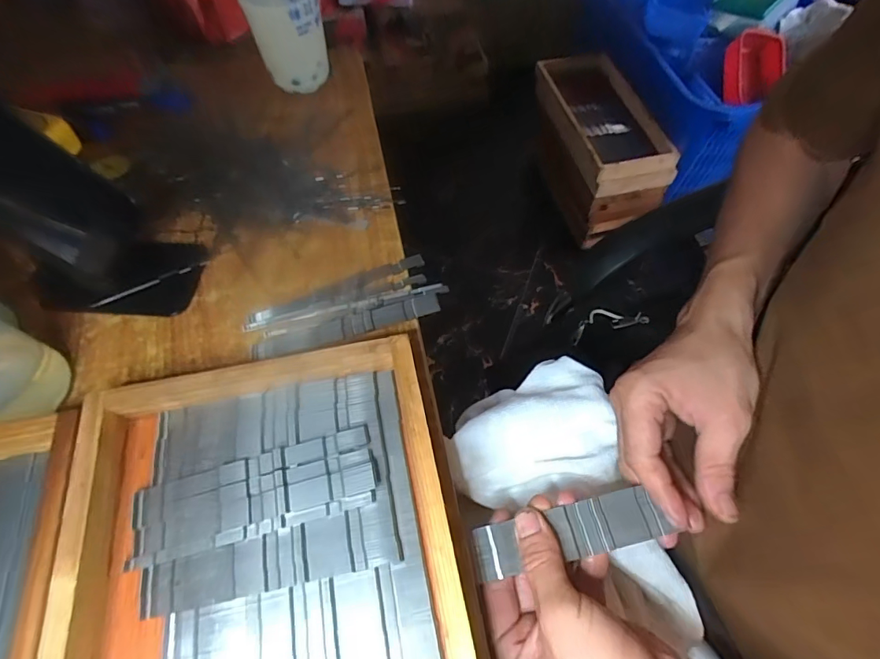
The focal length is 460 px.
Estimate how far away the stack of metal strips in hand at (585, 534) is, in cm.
29.0
